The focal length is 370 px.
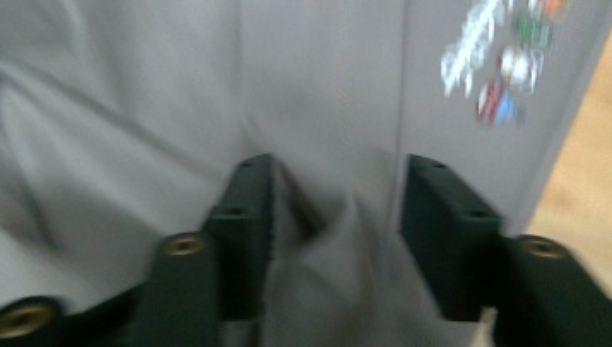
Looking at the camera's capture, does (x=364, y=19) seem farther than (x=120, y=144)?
Yes

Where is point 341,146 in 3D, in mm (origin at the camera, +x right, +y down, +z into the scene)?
(12, -9, 127)

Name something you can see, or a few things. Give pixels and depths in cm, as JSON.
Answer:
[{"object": "small multicoloured printed logo", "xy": [508, 58], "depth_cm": 16.2}]

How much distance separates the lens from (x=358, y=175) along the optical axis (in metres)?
0.12

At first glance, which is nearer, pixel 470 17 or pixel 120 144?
pixel 120 144

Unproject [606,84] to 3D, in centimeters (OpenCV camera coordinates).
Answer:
(13.0, -3.9, 16.1)

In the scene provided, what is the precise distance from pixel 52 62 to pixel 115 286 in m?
0.10

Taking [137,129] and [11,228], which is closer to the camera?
[11,228]

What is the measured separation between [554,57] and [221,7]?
149 mm

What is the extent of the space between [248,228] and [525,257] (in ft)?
0.16

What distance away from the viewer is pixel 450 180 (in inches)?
3.40

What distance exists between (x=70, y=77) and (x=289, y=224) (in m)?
0.10

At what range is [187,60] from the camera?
0.474ft

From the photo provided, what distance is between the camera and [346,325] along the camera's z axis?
97 mm

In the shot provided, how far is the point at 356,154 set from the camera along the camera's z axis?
0.412ft

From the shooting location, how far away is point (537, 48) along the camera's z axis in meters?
0.17

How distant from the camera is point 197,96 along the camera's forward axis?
0.14 m

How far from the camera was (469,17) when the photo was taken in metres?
0.17
